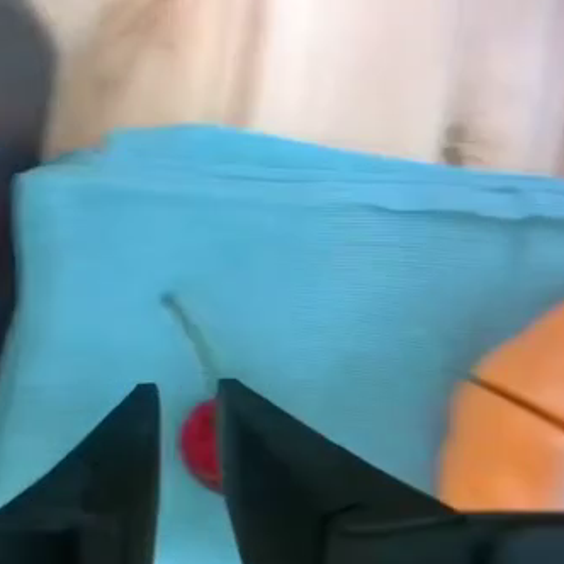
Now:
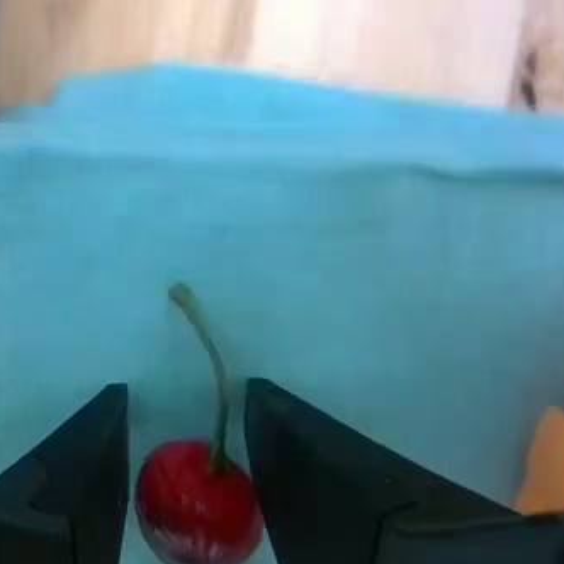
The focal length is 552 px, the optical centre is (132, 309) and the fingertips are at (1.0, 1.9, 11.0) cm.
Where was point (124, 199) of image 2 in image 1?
[156, 224]
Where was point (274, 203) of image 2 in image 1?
[266, 229]
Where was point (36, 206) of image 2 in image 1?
[92, 228]
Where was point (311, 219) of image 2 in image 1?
[291, 242]
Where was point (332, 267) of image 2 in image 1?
[306, 276]
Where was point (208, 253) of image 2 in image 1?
[215, 264]
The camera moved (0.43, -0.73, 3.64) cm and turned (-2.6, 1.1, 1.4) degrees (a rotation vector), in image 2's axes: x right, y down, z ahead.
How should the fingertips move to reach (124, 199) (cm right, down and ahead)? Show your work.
Match in image 1: (156, 224)
Lens distortion: small
Without the rotation = (156, 224) rotated by (2.6, -1.1, -1.4) degrees = (143, 198)
Shift in x = 143 - 124 = 19 px
Pixels from centre = 143 - 132 = 11 px
Depth = (focal length * move right - pixels from centre * move ahead) / shift = (552 * 0.43 - 11 * 3.64) / 19 = (237.36 - 40.04) / 19 = 197.32 / 19 = 10.4 cm
Right of the camera = (x - centre x) * depth / focal length = (124 - 132) * 10.4 / 552 = -0.2 cm
Down from the camera = (y - centre y) * depth / focal length = (199 - 309) * 10.4 / 552 = -2.1 cm
Offset = (right, down, depth) - fingertips = (-0.2, -2.1, 10.4) - (1.0, 1.9, 11.0) = (-1.2, -4.0, -0.6) cm
Between the fingers? no
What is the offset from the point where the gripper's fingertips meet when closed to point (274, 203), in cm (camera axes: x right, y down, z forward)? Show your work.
Match in image 1: (266, 229)
Lens distortion: small
Without the rotation = (266, 229) rotated by (2.6, -1.1, -1.4) degrees = (254, 201)
Shift in x = 254 - 274 = -20 px
Pixels from centre = 254 - 132 = 122 px
Depth = (focal length * move right - pixels from centre * move ahead) / shift = (552 * 0.43 - 122 * 3.64) / (-20) = (237.36 - 444.08) / (-20) = -206.72 / (-20) = 10.3 cm
Right of the camera = (x - centre x) * depth / focal length = (274 - 132) * 10.3 / 552 = 2.6 cm
Down from the camera = (y - centre y) * depth / focal length = (203 - 309) * 10.3 / 552 = -2.0 cm
Offset = (right, down, depth) - fingertips = (2.6, -2.0, 10.3) - (1.0, 1.9, 11.0) = (1.6, -3.9, -0.7) cm
Between the fingers? no
